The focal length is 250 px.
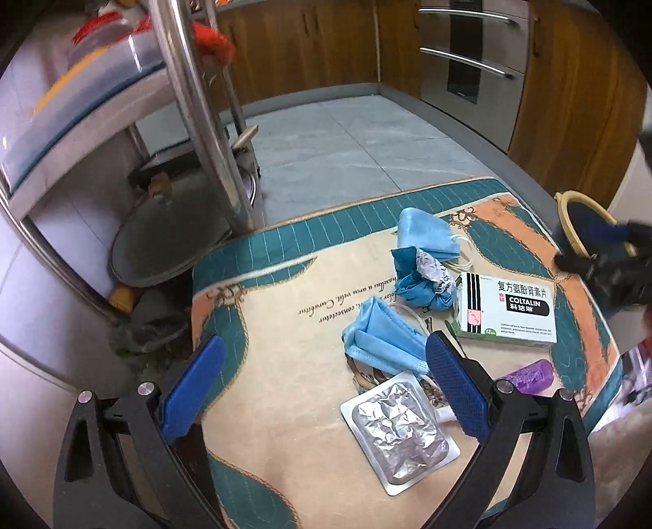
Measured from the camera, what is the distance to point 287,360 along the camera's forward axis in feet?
0.727

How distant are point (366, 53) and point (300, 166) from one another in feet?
3.452

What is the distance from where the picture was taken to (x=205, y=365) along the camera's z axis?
8.9 cm

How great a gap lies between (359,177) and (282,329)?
2.146 feet

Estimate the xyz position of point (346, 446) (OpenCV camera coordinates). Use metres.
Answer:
(0.019, 0.148, 0.168)

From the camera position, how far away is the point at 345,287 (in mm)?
263

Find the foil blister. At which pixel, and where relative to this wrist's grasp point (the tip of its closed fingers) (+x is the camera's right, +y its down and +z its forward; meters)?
(399, 431), offset (0.061, 0.096, 0.032)

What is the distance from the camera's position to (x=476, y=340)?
209 millimetres

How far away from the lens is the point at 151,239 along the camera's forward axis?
0.367 metres

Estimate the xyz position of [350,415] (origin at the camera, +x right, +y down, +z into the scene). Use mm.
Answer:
(23, 122, 181)

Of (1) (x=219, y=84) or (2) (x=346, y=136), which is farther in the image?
(1) (x=219, y=84)

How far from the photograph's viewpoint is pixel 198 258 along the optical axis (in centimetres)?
31.3

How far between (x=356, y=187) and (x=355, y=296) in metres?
0.559

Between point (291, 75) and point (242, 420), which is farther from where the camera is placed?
point (291, 75)

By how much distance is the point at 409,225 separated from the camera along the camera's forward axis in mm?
255

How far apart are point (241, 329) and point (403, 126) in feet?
3.783

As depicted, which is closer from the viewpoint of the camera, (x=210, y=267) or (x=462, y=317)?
(x=462, y=317)

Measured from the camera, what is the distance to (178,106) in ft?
0.568
